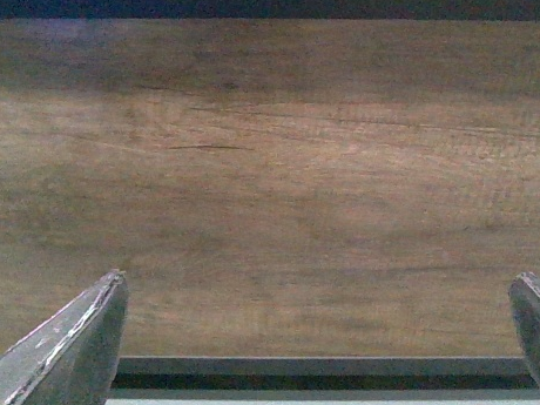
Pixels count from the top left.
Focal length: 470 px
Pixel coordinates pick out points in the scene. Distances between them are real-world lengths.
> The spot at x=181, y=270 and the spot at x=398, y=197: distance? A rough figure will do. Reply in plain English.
Estimated: 22 cm.
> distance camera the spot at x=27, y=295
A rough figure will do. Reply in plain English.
Depth: 49 cm.
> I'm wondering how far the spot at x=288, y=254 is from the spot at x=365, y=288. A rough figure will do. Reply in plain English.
Just about 9 cm.
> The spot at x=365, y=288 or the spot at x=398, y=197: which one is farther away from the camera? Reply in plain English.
That would be the spot at x=365, y=288.
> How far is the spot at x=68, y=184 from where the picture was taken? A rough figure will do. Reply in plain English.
Approximately 42 cm.
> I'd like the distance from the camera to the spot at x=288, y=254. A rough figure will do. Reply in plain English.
I'd say 46 cm.
